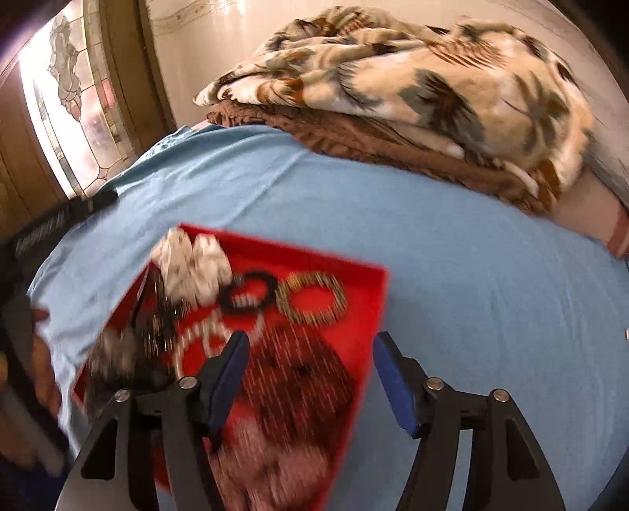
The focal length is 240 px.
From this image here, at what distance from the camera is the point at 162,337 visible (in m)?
0.169

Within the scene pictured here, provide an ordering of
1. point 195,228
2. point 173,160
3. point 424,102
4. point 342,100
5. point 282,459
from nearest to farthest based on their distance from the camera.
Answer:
point 282,459, point 195,228, point 424,102, point 342,100, point 173,160

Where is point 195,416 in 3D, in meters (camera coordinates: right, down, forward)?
(-0.037, 0.047, 0.061)

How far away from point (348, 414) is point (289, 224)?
0.720 feet

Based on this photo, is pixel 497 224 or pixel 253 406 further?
pixel 497 224

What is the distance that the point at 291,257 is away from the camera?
22.8 cm

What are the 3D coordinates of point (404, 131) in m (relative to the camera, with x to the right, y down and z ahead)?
(0.156, -0.231, 0.330)

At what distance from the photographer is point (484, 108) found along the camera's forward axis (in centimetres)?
22.4

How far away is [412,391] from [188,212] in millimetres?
352

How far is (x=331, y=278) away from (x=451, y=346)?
13.0 centimetres

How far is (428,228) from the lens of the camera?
0.908 feet

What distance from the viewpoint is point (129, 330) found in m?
0.131

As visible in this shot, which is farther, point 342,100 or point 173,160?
point 173,160

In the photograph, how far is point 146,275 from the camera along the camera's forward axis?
0.655 ft

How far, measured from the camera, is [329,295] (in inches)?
8.63

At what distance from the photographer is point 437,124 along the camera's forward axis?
0.277 metres

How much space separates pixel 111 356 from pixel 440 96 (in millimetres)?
477

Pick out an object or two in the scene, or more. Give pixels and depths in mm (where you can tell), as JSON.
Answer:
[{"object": "beaded gold bangle", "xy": [315, 299]}, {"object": "leaf-patterned blanket", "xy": [413, 79], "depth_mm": 252}, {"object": "white scrunchie", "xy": [197, 263], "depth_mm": 212}, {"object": "stained-glass panel", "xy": [75, 94]}, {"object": "red jewelry tray", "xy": [370, 283], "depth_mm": 214}, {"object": "folded brown blanket", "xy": [354, 134], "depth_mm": 375}]
